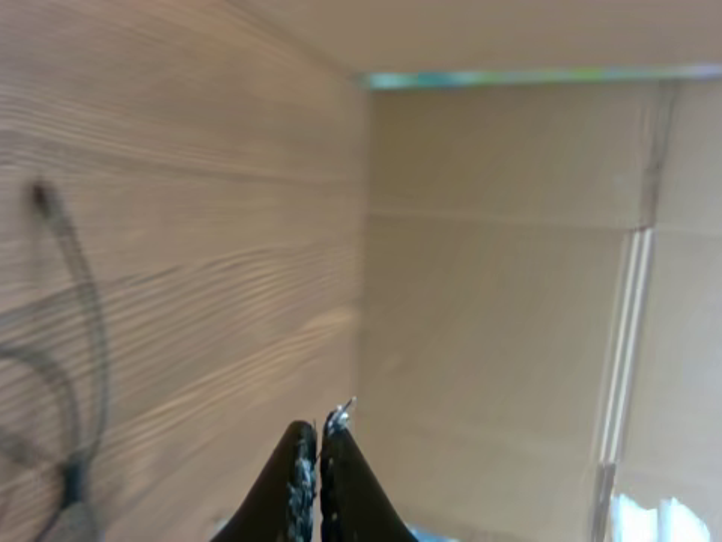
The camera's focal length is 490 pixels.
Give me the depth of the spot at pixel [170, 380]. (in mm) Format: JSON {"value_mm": 436}
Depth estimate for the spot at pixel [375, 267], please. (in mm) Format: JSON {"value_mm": 905}
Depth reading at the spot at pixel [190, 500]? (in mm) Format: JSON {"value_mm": 482}
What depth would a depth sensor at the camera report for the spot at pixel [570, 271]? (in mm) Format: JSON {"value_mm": 800}
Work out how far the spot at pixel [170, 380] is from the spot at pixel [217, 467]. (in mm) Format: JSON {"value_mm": 143}
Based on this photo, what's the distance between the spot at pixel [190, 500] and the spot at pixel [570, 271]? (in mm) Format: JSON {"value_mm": 640}
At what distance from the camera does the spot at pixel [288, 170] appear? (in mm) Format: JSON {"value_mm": 606}
